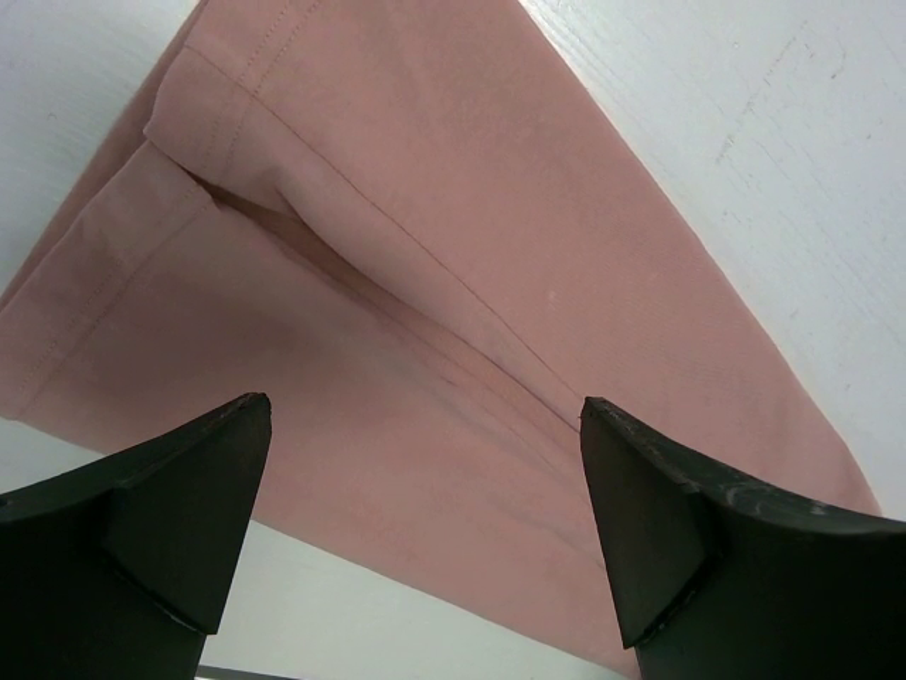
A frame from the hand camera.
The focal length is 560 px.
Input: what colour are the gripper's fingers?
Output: the gripper's fingers are black.
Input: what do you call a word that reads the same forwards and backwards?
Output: it's called a palindrome.
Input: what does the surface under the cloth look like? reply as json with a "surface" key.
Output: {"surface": "flat and white with some scuff marks"}
Input: Is the pink t-shirt at pixel (467, 284) positioned to the left or right of the gripper in this frame?
Output: right
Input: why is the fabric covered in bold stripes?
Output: the fabric isn't striped, it's a plain solid colour.
